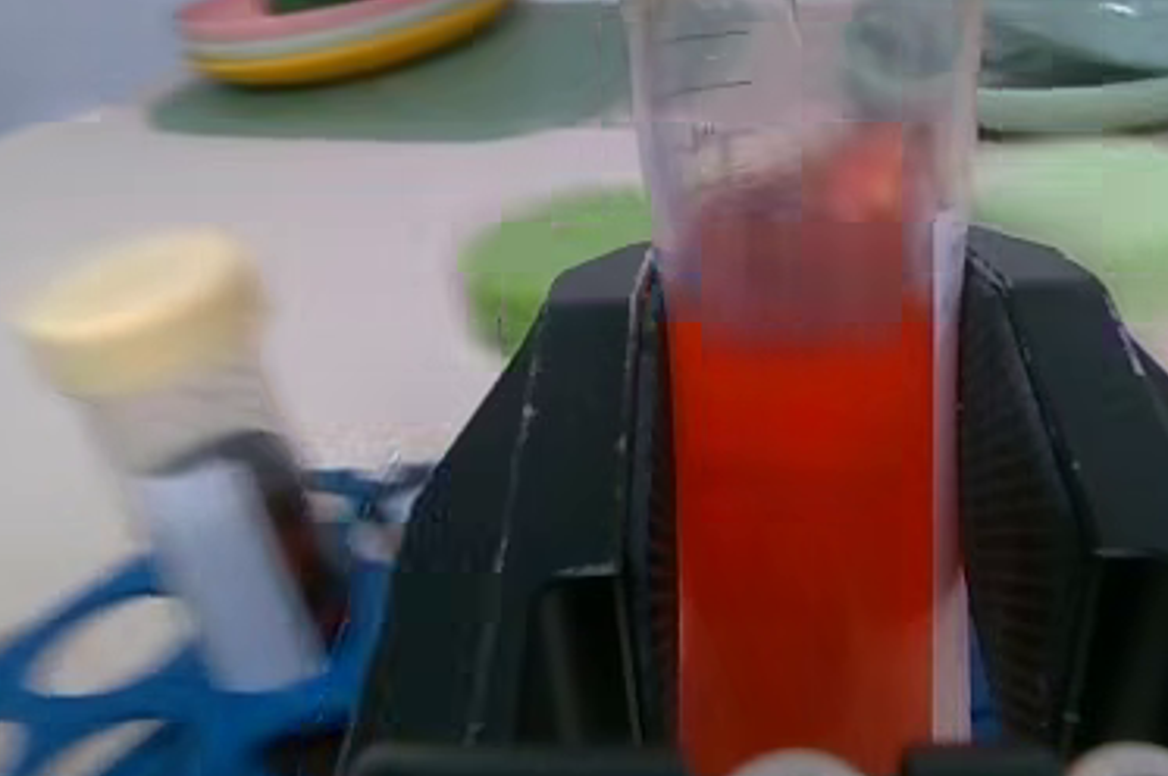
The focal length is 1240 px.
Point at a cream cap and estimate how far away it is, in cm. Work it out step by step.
Location: (161, 305)
Edges: (36, 354), (253, 274)
Apparent size = sqrt((253 - 36)^2 + (354 - 274)^2) = 231 px
Physical size ≈ 3.1 cm
Distance from the camera = focal length * physical size / apparent size = 1240 * 3.1 / 231 = 16.6 cm
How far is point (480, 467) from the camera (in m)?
0.071
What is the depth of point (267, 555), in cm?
19.0
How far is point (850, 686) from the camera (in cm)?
9.4
